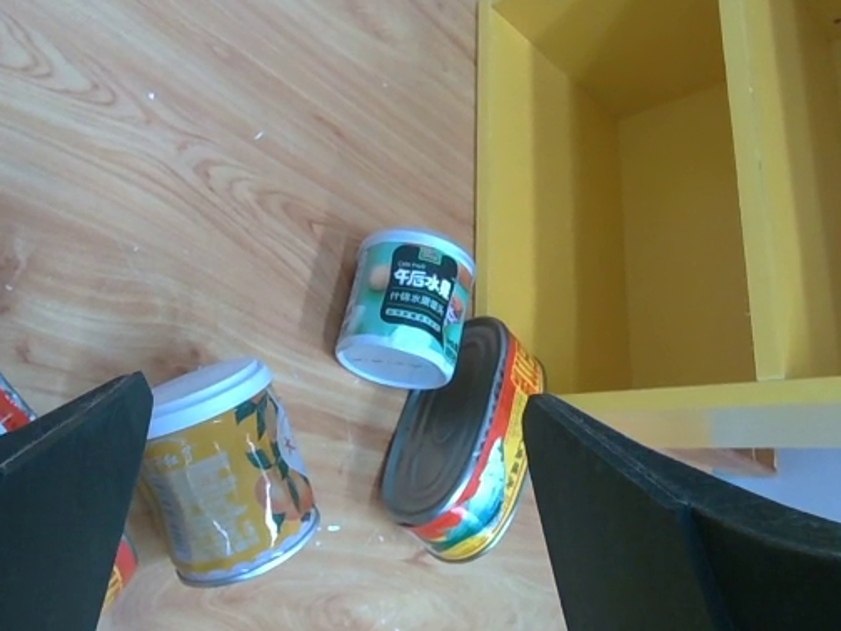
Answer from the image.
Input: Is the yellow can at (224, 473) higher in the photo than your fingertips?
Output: no
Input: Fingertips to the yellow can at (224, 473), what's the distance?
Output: 4.3 in
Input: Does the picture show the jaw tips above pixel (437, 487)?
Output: yes
